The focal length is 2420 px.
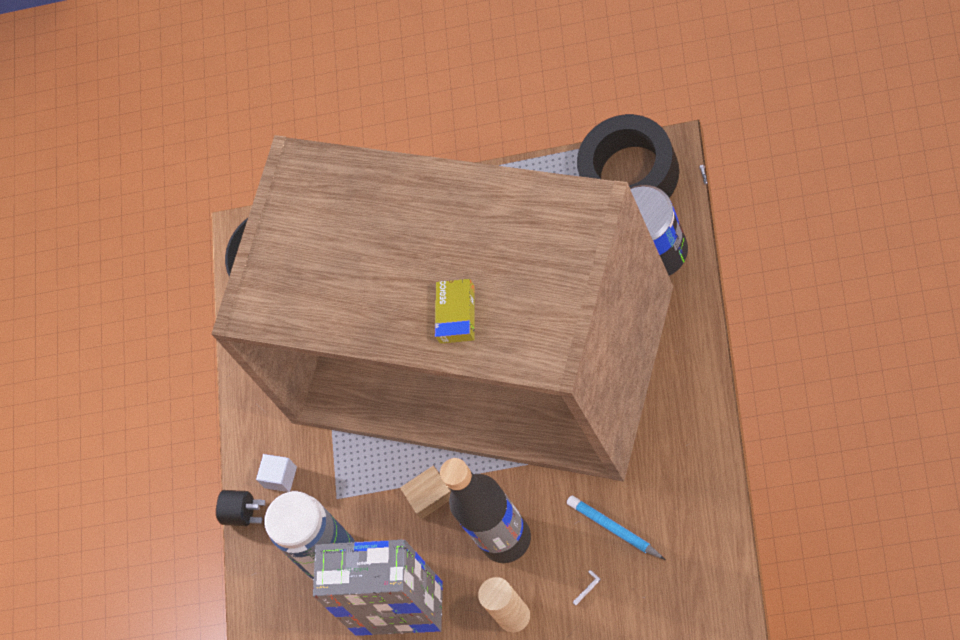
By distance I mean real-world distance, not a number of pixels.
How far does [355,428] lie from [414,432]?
0.07 meters

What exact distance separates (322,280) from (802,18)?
1432 millimetres

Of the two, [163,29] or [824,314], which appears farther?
[163,29]

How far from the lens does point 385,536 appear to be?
2.81 metres

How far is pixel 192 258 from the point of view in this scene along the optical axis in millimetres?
3927

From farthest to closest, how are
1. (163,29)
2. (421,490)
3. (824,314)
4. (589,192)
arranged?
(163,29) → (824,314) → (421,490) → (589,192)

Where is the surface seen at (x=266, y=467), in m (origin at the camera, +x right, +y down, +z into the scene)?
(-0.251, 0.173, 2.843)

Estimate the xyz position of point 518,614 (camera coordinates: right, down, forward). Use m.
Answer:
(0.043, 0.327, 2.685)

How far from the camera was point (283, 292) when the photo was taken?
2.64 metres

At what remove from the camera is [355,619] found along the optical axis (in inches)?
106.54

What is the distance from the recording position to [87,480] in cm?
381.7

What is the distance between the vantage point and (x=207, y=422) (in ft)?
12.48

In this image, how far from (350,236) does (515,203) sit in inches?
7.35

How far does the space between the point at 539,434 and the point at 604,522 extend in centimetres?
13.4

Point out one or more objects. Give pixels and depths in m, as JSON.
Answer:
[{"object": "cylinder", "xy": [504, 604], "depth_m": 2.642}, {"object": "jar", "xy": [302, 528], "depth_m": 2.676}]

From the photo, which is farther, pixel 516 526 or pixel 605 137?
pixel 605 137

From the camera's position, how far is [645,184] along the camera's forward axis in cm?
284.6

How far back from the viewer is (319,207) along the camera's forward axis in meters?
2.67
